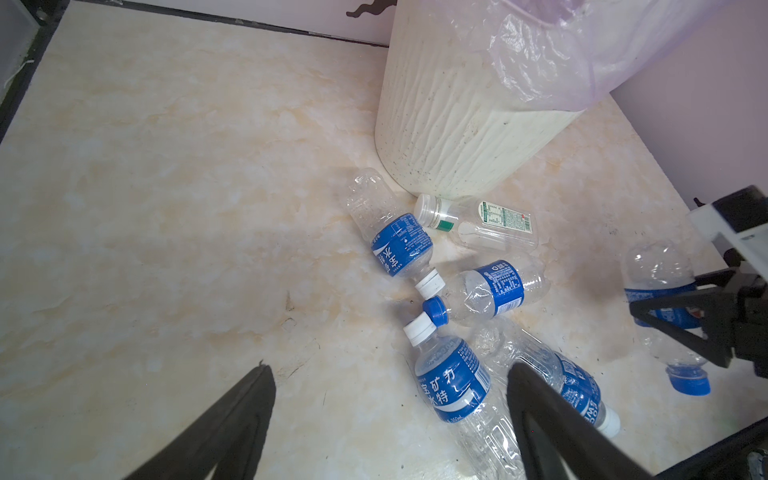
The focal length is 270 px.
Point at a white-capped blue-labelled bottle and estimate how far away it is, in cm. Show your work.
Location: (393, 232)
Edge pixels: (372, 251), (415, 218)
Size in pixels = sqrt((415 - 372)^2 + (251 - 218)^2) = 54 px
True size: about 6.1 cm
Depth = focal length * true size / size in pixels = 270 * 6.1 / 54 = 30.5 cm
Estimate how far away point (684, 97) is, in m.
0.63
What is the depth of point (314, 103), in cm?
42.7
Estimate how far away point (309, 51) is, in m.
0.47
